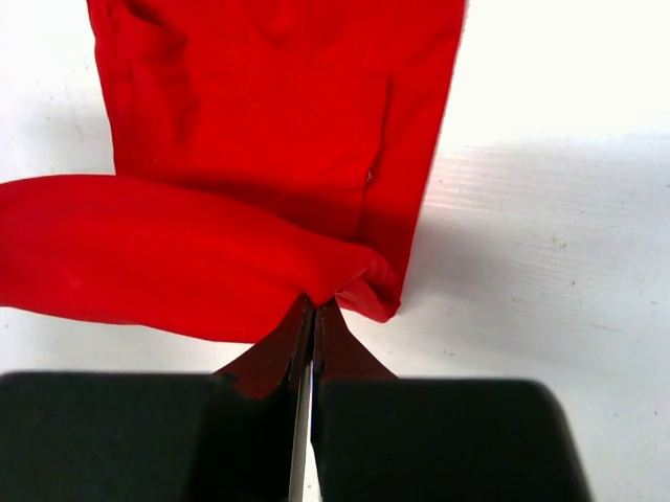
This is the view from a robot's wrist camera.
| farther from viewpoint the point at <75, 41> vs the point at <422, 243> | The point at <75, 41>. |
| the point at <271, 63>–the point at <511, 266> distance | 20.0 centimeters. |
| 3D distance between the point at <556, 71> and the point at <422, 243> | 12.0 centimeters. |
